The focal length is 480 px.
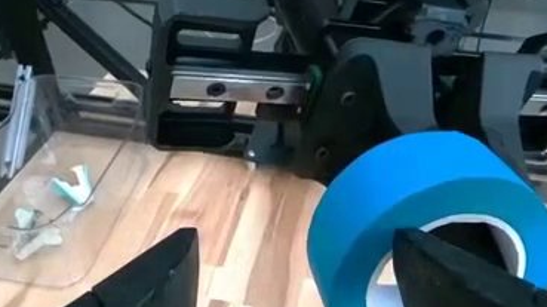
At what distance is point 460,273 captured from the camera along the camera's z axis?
8.1 cm

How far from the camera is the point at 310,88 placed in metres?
0.159

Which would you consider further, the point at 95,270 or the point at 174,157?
the point at 174,157

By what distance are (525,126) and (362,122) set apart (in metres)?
0.100

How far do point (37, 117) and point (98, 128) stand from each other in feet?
0.271

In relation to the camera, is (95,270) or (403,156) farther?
(95,270)

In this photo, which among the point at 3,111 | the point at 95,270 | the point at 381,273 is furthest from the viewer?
the point at 3,111

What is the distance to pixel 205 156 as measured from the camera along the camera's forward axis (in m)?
0.667

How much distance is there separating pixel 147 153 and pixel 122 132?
0.052 metres

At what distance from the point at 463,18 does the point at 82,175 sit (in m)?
0.552

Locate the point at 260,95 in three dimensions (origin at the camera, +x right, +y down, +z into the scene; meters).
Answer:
(-0.005, -0.019, 0.161)

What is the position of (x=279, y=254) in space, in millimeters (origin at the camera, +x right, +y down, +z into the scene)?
(6, 113, 535)

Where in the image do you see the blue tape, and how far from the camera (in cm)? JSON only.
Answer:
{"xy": [427, 206], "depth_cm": 10.8}

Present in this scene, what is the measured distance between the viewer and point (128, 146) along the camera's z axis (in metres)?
0.661

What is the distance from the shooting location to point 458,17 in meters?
0.179

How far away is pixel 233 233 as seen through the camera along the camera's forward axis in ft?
1.834

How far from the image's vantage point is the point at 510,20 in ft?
9.567

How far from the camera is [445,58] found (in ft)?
0.567
